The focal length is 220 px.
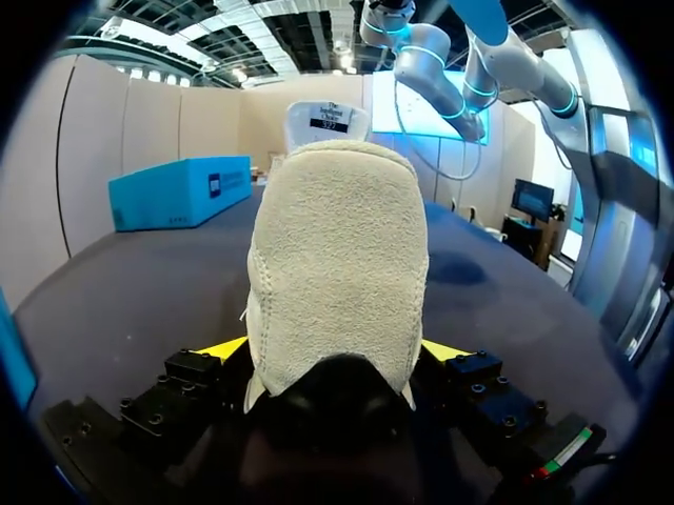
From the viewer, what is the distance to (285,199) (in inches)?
2.82

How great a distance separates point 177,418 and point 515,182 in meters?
2.90

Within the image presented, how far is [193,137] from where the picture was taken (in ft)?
5.89

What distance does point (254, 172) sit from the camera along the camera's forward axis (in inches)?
65.61

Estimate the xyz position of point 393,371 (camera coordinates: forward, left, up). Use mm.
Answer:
(63, -19, -37)

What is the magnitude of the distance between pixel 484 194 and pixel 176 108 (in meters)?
3.40

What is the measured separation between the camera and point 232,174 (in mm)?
532

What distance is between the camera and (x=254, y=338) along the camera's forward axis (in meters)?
0.07

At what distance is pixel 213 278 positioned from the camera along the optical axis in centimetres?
22.1

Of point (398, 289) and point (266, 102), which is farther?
point (266, 102)

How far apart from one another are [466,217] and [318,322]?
6.842 feet

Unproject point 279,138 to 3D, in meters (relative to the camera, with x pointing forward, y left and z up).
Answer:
(2.195, 0.621, 1.348)

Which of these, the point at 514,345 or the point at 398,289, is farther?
the point at 514,345

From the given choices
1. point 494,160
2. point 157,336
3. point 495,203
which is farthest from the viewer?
point 495,203

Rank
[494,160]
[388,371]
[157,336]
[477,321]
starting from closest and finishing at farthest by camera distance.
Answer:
[388,371]
[157,336]
[477,321]
[494,160]

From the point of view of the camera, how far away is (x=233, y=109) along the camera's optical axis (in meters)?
2.01

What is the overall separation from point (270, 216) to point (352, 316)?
4.3cm

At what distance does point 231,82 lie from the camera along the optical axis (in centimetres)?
346.0

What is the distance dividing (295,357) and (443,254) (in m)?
0.30

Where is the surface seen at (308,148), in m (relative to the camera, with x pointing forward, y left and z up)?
(0.076, 0.010, 0.041)

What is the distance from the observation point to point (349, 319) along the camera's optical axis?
65 millimetres

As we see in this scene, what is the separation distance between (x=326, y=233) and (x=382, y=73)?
2.27 m

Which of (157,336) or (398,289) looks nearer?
(398,289)
